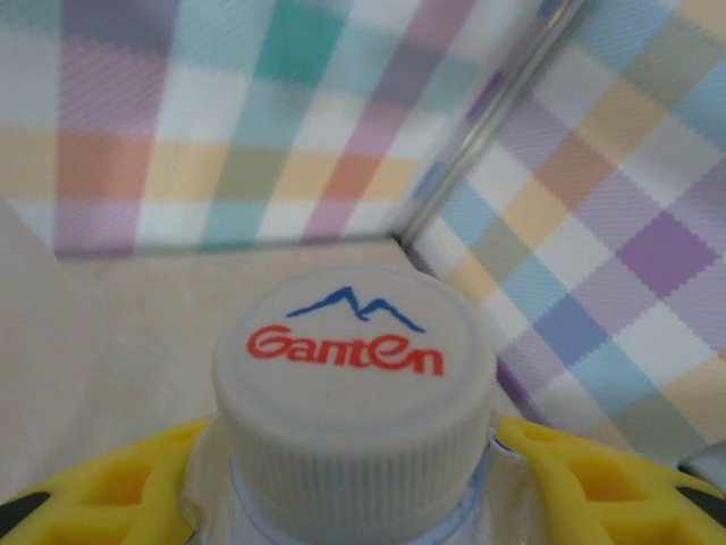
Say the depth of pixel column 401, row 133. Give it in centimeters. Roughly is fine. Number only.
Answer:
68
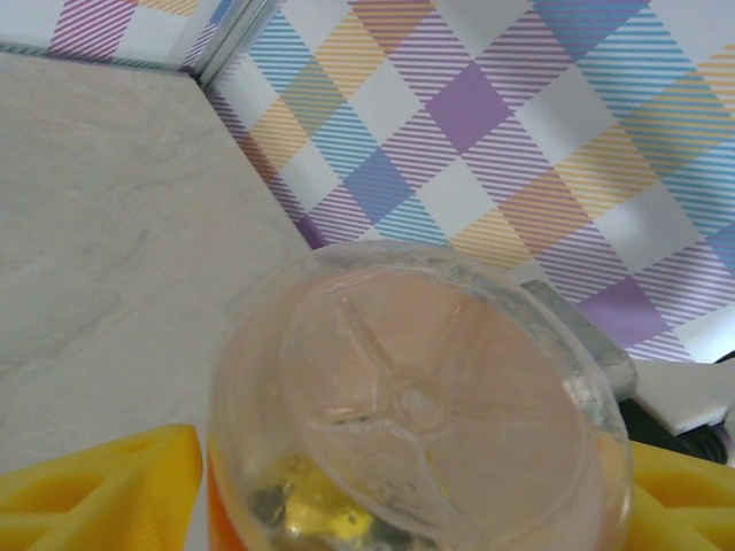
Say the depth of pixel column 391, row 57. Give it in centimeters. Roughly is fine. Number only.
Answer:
64
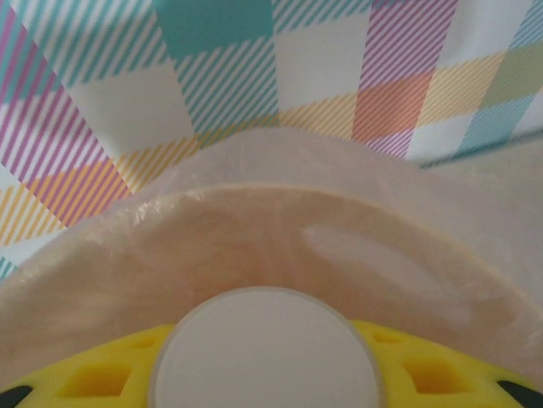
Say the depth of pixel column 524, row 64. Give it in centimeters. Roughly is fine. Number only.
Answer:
44
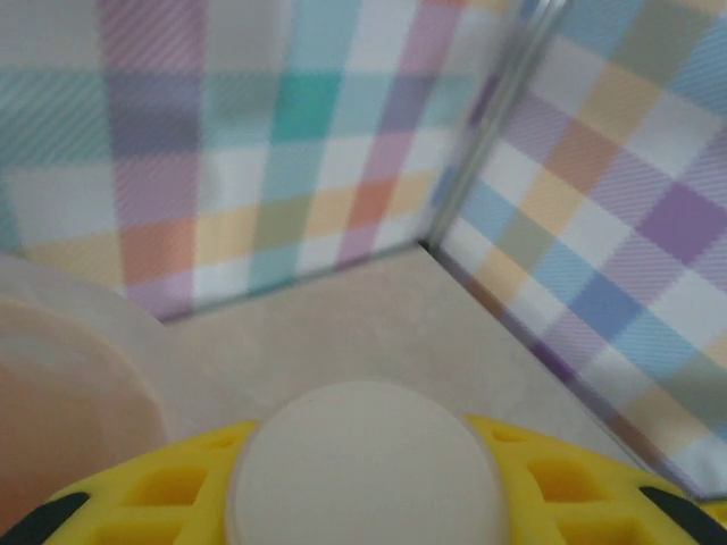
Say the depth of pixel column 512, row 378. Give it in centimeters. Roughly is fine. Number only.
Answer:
72
